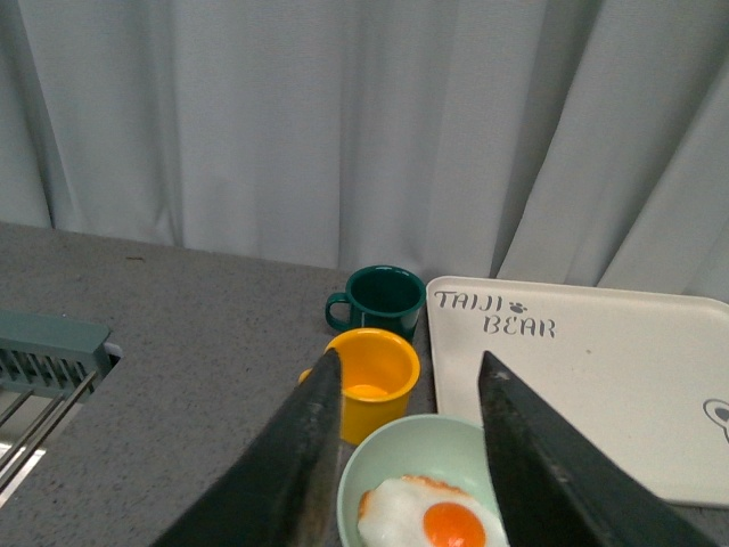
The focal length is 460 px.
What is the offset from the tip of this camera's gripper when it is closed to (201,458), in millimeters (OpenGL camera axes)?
(-135, -119, -246)

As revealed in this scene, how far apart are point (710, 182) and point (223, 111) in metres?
0.50

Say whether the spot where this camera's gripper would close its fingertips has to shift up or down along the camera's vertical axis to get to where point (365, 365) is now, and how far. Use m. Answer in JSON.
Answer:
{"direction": "down", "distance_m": 0.053}

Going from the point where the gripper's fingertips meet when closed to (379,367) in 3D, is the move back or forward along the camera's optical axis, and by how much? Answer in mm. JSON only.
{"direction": "forward", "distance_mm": 282}

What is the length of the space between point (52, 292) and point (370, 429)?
0.40 meters

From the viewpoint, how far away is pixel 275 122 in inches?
18.72

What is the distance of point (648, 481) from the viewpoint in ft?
1.19

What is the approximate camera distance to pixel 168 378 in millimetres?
412

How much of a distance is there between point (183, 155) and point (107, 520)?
1.237ft

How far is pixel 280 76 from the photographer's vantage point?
1.468 ft

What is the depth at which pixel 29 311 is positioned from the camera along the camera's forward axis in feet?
1.56

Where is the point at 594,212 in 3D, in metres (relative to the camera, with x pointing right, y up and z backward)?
(0.253, 0.074, -0.496)

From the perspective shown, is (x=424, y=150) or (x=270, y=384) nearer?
(x=270, y=384)

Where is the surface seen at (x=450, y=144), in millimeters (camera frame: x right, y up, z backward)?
(89, 138, -463)

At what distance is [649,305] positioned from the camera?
54.4cm

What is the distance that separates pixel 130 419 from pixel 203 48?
35.4 cm

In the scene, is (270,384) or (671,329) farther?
(671,329)

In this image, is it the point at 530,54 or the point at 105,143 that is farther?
the point at 105,143

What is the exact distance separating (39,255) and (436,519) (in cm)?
55.5

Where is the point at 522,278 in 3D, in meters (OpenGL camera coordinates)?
(0.193, 0.002, -0.553)

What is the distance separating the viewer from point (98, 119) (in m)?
0.50

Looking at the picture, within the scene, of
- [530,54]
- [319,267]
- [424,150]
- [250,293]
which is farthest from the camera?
[319,267]

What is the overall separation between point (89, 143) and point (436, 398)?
0.47 meters

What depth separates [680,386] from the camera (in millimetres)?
443

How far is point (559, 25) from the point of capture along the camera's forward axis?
407 millimetres

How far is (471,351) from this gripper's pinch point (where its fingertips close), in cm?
38.3

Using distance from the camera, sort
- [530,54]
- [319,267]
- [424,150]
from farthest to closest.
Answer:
[319,267] → [424,150] → [530,54]
